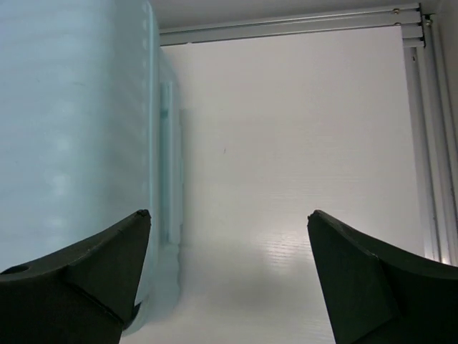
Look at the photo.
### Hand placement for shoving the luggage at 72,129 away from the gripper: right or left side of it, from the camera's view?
right

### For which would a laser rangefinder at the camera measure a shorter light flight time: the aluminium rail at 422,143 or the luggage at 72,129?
the luggage

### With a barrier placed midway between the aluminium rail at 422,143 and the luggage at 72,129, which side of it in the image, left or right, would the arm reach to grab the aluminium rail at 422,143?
right

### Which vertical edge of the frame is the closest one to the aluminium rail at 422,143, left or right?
right

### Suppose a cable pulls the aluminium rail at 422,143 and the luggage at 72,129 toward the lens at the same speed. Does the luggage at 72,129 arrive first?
yes

